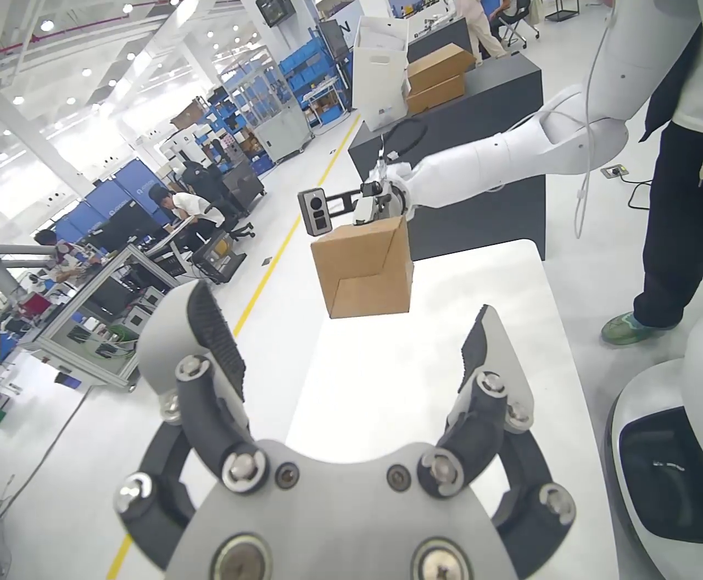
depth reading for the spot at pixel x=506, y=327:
0.55m
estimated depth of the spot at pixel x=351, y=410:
0.60m
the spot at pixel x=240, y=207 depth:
4.23m
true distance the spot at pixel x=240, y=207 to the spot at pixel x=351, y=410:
4.34m
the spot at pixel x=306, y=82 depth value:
6.24m
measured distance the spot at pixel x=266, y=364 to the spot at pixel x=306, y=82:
7.19m
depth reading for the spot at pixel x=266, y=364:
1.84m
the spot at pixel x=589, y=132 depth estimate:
0.36m
